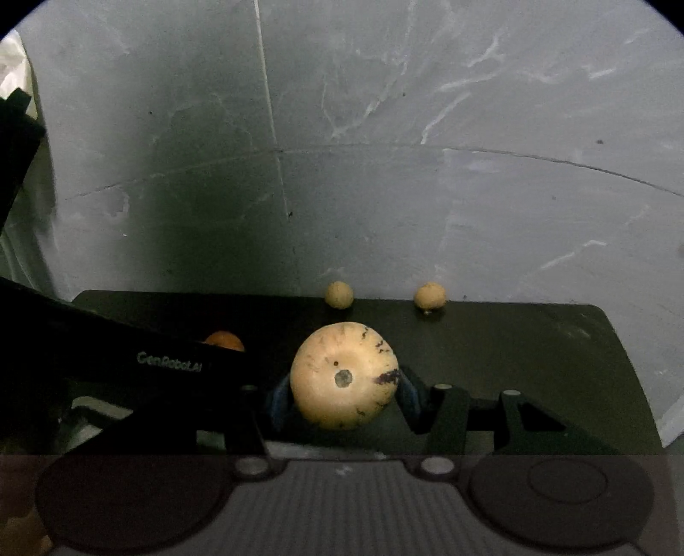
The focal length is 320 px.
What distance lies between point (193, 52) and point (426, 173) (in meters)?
0.21

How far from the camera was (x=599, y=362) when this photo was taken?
0.704 feet

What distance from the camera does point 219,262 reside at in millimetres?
306

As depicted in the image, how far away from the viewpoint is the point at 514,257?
9.97 inches

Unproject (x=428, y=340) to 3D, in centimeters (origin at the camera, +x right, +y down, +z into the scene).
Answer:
(6.6, 3.9, 25.9)

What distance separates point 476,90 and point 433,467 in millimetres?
224

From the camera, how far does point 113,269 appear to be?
336 mm

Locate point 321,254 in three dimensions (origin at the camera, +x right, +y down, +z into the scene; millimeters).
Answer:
(-25, -35, 283)

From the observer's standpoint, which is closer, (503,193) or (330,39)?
(330,39)

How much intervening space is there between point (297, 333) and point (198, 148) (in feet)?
0.61

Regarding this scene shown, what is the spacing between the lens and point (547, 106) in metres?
0.17

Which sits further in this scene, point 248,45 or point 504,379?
point 504,379

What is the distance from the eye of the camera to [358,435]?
203 millimetres

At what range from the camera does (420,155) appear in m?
0.21

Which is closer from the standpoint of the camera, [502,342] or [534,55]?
[534,55]

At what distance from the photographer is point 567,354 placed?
22.8cm

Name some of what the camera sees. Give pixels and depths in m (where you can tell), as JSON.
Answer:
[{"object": "large pale yellow melon", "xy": [344, 375], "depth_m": 0.116}, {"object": "orange fruit", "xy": [223, 341]}]

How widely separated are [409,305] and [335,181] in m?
0.13
